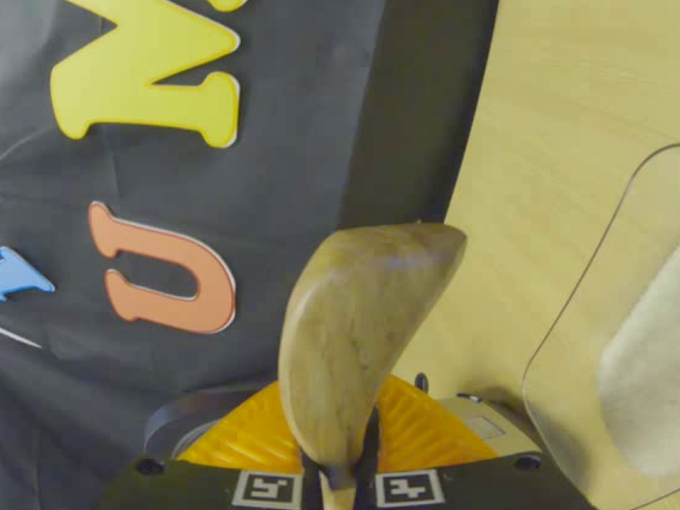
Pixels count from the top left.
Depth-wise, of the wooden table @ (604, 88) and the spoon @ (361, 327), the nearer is the spoon.
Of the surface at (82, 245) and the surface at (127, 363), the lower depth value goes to the surface at (82, 245).
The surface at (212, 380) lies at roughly 93.2 centimetres from the camera.
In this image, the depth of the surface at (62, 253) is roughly 68.1 centimetres.
